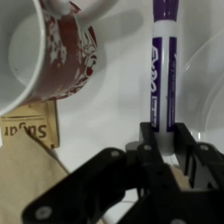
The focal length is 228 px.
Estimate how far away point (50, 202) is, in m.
0.09
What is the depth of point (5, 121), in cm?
23.1
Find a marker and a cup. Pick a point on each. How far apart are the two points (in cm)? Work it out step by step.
Marker: pixel (164, 78), depth ≈ 15.3 cm
Cup: pixel (64, 58), depth ≈ 13.2 cm
Offset across the image ≈ 6.3 cm
Depth offset = 15.3 − 13.2 = 2.1 cm
Distance = √(offset across the image² + depth offset²) = √(6.3² + 2.1²) = 6.6 cm
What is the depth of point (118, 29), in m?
0.19
